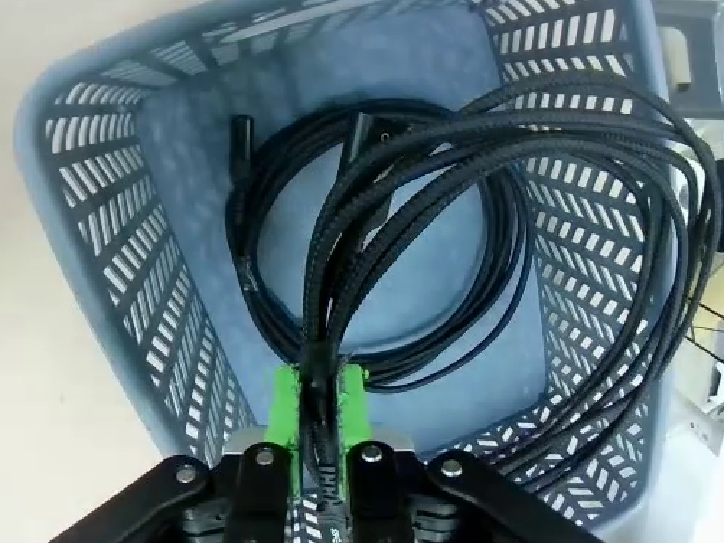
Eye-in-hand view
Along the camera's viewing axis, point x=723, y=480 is 56.3 cm out.
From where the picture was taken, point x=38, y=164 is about 13.1 cm away.
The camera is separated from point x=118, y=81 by 16.7 cm.
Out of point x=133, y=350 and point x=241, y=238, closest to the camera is point x=133, y=350.
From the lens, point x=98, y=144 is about 18.2 cm away.
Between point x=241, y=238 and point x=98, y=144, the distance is 9.8 cm.
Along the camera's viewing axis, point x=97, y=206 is 16.8 cm out.
